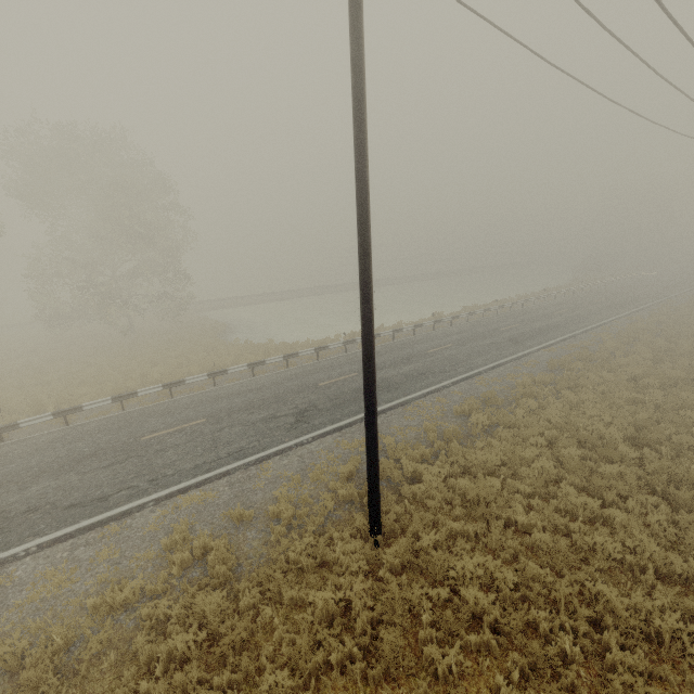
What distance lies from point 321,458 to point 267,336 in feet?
65.3

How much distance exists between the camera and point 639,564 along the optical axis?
6914 mm

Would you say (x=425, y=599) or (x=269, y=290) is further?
(x=269, y=290)

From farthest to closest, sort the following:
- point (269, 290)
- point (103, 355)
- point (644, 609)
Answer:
1. point (269, 290)
2. point (103, 355)
3. point (644, 609)

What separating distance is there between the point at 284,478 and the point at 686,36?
15.6m

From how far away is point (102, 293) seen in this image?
26.2 m

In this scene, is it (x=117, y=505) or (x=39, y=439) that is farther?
(x=39, y=439)

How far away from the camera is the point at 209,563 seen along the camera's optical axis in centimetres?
715

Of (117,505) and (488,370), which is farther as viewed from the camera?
(488,370)

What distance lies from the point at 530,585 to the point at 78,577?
30.1 ft

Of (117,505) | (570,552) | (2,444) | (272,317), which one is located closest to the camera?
(570,552)

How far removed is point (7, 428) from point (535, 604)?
1783 centimetres

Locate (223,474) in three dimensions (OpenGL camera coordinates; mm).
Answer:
(-3716, -3847, -10477)

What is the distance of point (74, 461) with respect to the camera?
11.3m

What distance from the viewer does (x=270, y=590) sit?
6.82m

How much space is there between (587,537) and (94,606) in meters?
9.83

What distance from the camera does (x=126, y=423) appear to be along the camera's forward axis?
546 inches

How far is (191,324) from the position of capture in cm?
3353

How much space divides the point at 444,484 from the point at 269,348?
1664 cm

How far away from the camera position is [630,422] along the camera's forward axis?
12023mm

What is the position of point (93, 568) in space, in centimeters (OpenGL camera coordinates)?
(-557, -488, -763)

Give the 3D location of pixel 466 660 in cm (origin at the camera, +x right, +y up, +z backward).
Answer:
(186, -486, -538)
